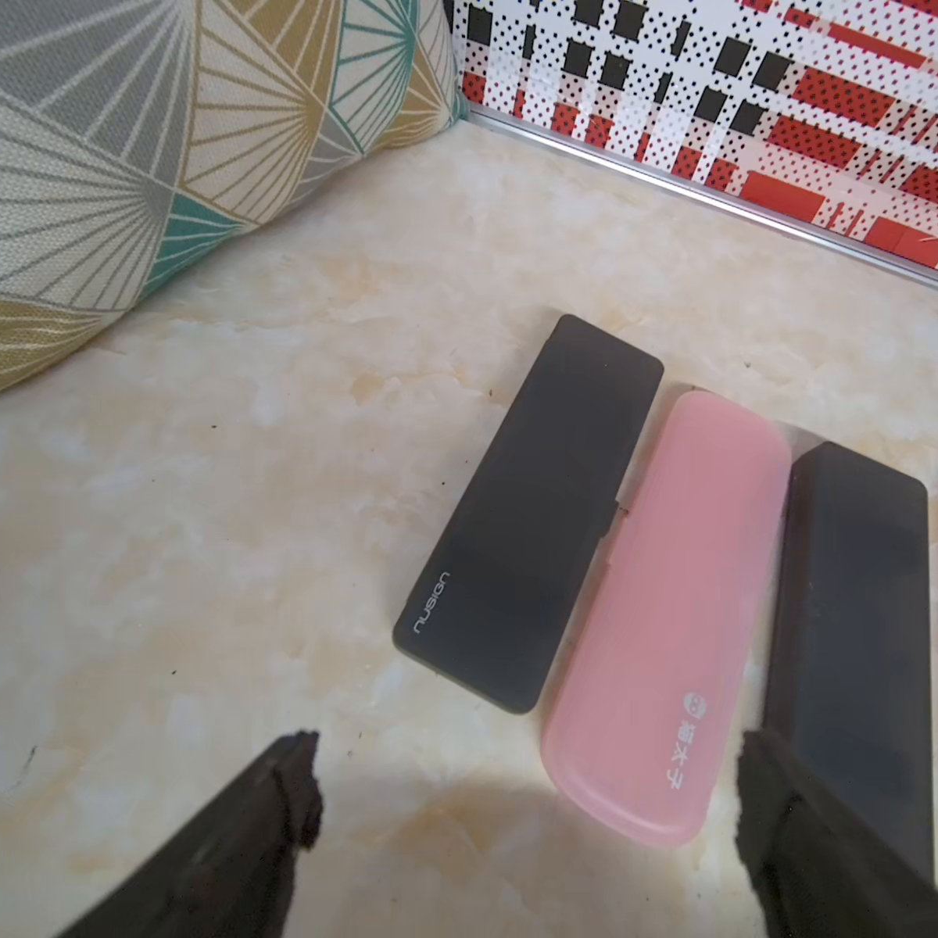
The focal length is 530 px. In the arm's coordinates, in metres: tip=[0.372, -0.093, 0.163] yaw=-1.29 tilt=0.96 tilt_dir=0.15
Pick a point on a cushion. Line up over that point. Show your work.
Cushion: pixel (12, 158)
Spot straight below the gripper: (459, 760)
Gap right in the image ≈ -0.171 m
Gap up in the image ≈ 0.172 m
Image right, in the arm's axes = (cos(yaw), sin(yaw)) = (cos(-1.29), sin(-1.29)) = (0.277, -0.961)
Image up, in the arm's axes = (-sin(yaw), cos(yaw)) = (0.961, 0.277)
Move = gap right × image right + gap up × image up = -0.171 × (0.277, -0.961) + 0.172 × (0.961, 0.277) = (0.118, 0.212) m
New position = tip + move = (0.372, -0.093) + (0.118, 0.212) = (0.490, 0.119) m
Distance to move = √(0.118² + 0.212²) = 0.243 m
Already lined up (within 0.02 m)? 0.243 ≥ 0.02, so no
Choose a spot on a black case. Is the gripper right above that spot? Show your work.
Black case: pixel (496, 588)
Spot straight below the gripper: (459, 760)
Gap right in the image ≈ 0.011 m
Gap up in the image ≈ 0.063 m
Image right, in the arm's axes = (cos(yaw), sin(yaw)) = (cos(-1.29), sin(-1.29)) = (0.277, -0.961)
Image up, in the arm's axes = (-sin(yaw), cos(yaw)) = (0.961, 0.277)
Move = gap right × image right + gap up × image up = 0.011 × (0.277, -0.961) + 0.063 × (0.961, 0.277) = (0.064, 0.007) m
New position = tip + move = (0.372, -0.093) + (0.064, 0.007) = (0.436, -0.086) m
Distance to move = √(0.064² + 0.007²) = 0.064 m
Lined up (within 0.02 m)? 0.064 ≥ 0.02, so no
